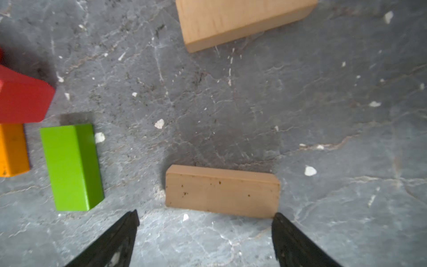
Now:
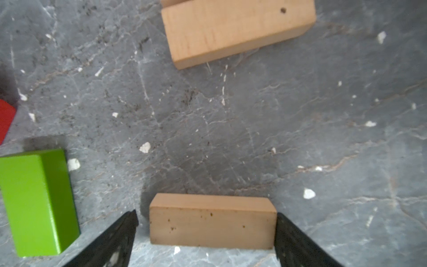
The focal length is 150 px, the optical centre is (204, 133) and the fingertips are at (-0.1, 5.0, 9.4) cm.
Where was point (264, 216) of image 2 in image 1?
[268, 187]
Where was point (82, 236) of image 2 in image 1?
[106, 200]
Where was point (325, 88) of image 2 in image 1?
[328, 69]
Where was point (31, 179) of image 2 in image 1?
[67, 150]
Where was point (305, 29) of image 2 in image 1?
[308, 10]
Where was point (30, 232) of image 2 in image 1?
[66, 192]
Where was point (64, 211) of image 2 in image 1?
[92, 177]
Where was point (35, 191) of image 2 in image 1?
[70, 160]
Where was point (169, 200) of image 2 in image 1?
[182, 169]
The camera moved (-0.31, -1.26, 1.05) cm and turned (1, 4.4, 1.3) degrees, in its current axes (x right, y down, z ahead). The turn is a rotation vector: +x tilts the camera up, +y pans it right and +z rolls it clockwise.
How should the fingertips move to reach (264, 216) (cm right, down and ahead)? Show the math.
Same point in image 1: (268, 187)
Lens distortion: small
With the camera's turn undone = (268, 187) rotated by (-1, -4.4, -1.3) degrees = (256, 187)
Shift in y = 187 − 216 = -29 px
Pixels from centre = 187 − 133 = 54 px
Depth = (focal length × move down − pixels from centre × move ahead) ÷ shift = (150 × (-1.26) − 54 × 1.05) ÷ (-29) = (-189 − 56.7) ÷ (-29) = -245.7 ÷ (-29) = 8.5 cm
Right of the camera ≈ 3.4 cm
Down from the camera ≈ 4.4 cm
Offset = (right, down, depth) − fingertips = (3.4, 4.4, 8.5) − (-0.1, 5.0, 9.4) = (3.5, -0.6, -0.9) cm
Would the fingertips close on that exact spot? maybe
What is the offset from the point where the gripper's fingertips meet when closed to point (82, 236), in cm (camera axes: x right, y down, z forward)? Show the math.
Same point in image 1: (106, 200)
Lens distortion: small
With the camera's turn undone = (106, 200) rotated by (-1, -4.4, -1.3) degrees = (89, 210)
Shift in y = 210 − 236 = -26 px
Pixels from centre = 210 − 133 = 77 px
Depth = (focal length × move down − pixels from centre × move ahead) ÷ shift = (150 × (-1.26) − 77 × 1.05) ÷ (-26) = (-189 − 80.85) ÷ (-26) = -269.85 ÷ (-26) = 10.4 cm
Right of the camera ≈ -8.4 cm
Down from the camera ≈ 6.7 cm
Offset = (right, down, depth) − fingertips = (-8.4, 6.7, 10.4) − (-0.1, 5.0, 9.4) = (-8.3, 1.7, 1.0) cm
Would the fingertips close on that exact spot? no
